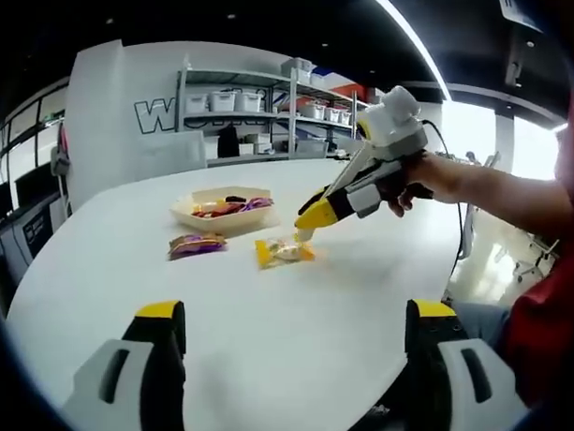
How far into the scene is the spot at pixel (159, 176), counting from the camera?
A. 59.3 cm
B. 158.6 cm
C. 97.0 cm
C.

The spot at pixel (194, 101) is less than 80 cm from camera, true?
A. No
B. Yes
A.

As seen in the photo, which lies farther from the camera: the spot at pixel (169, 285) or the spot at pixel (357, 312)?
A. the spot at pixel (169, 285)
B. the spot at pixel (357, 312)
A.

How far back from the lens is the spot at pixel (375, 134)?
A. 122.5 cm
B. 64.9 cm
C. 18.2 cm
D. 34.4 cm
C.

Depth reading at the spot at pixel (412, 135)?
A. 16.6 cm
B. 25.2 cm
A.

